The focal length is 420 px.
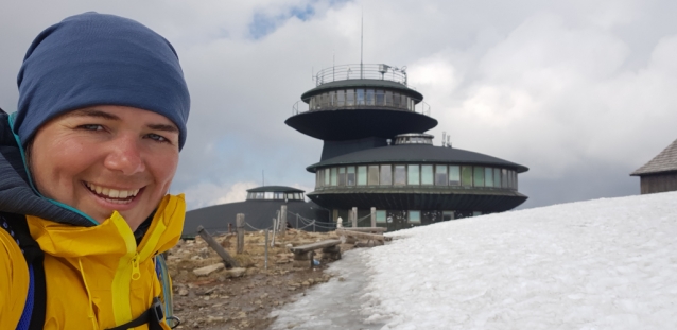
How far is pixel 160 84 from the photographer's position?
184 centimetres

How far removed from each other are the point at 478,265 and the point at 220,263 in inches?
302

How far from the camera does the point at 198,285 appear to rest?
36.0ft

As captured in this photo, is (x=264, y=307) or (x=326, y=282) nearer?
(x=264, y=307)

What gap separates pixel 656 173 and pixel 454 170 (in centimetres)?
1329

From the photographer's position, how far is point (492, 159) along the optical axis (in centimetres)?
3072

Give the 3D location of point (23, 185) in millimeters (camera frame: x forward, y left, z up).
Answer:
(1526, 1146, -73)

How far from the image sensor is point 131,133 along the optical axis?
1.71 meters

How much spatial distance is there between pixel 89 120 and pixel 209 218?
116ft

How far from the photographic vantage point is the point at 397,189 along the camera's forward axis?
2933 cm

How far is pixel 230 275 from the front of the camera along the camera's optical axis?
12.0 m

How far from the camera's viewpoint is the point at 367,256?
14891 mm

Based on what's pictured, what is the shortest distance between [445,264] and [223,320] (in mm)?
5251

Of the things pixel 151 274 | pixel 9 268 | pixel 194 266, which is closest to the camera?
pixel 9 268

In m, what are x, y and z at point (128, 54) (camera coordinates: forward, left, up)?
(1.81, 0.90, 0.48)

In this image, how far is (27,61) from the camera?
1853 mm

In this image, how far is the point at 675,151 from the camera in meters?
28.6

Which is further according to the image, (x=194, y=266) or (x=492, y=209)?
(x=492, y=209)

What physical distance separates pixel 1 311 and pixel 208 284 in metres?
10.4

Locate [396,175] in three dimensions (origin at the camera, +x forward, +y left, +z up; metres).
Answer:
(29.83, -4.12, -0.76)

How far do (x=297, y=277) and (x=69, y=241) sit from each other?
10681 millimetres

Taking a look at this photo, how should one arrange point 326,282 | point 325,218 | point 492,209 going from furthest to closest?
point 325,218 → point 492,209 → point 326,282

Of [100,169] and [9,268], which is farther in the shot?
[100,169]
